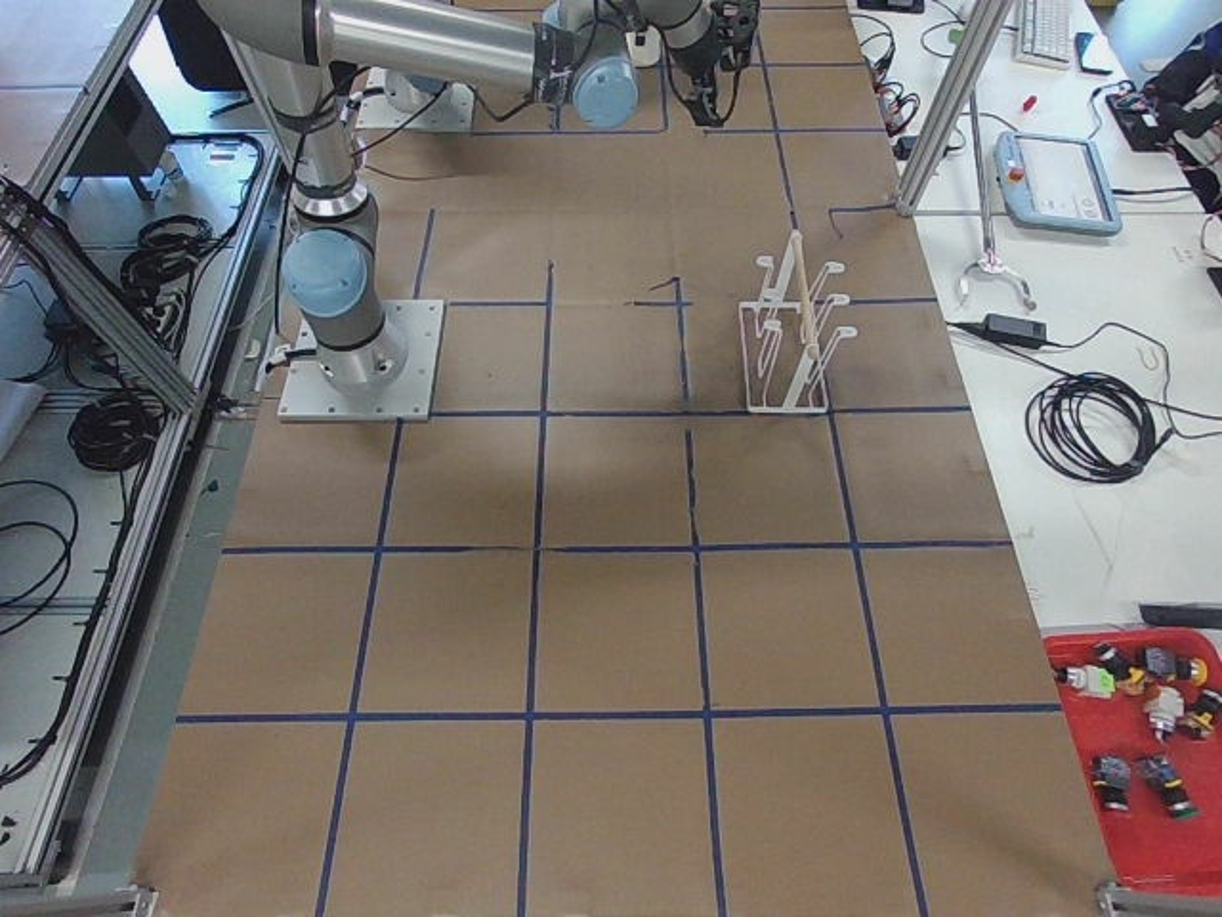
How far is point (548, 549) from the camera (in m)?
1.06
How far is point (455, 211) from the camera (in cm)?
141.6
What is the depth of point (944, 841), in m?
0.86
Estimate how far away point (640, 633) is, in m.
1.00
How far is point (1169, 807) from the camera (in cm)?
93.1
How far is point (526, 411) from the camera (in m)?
1.18
